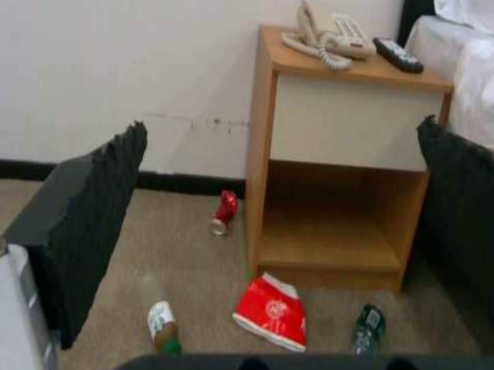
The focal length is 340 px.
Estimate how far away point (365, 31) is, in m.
1.01
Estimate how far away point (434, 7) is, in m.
0.96
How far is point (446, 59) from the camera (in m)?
0.78
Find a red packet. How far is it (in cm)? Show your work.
Position in the image: (271, 311)
Endpoints: (243, 294), (304, 325)
Apparent size = sqrt((304 - 243)**2 + (325 - 294)**2) = 68 px
Physical size ~ 15.4 cm
Depth = focal length * physical size / apparent size = 340 * 15.4 / 68 = 77.0 cm
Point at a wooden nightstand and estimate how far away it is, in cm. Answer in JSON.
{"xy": [338, 177], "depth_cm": 113.2}
